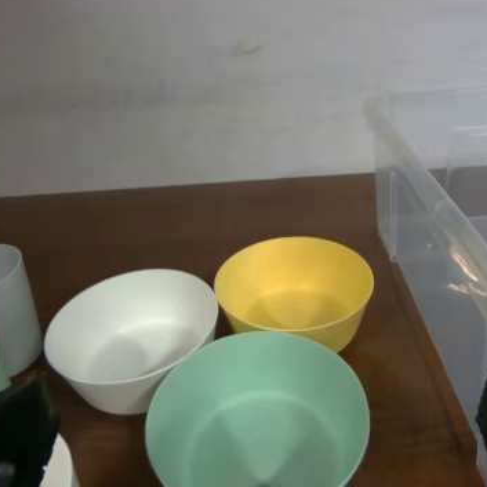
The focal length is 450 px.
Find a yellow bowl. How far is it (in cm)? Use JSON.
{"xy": [295, 282], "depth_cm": 39.8}
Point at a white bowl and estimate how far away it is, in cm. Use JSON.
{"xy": [137, 322], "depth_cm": 36.5}
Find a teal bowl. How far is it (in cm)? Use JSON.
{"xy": [260, 410], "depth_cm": 28.9}
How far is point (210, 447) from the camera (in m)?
0.27
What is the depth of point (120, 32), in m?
0.53
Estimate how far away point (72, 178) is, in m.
0.62
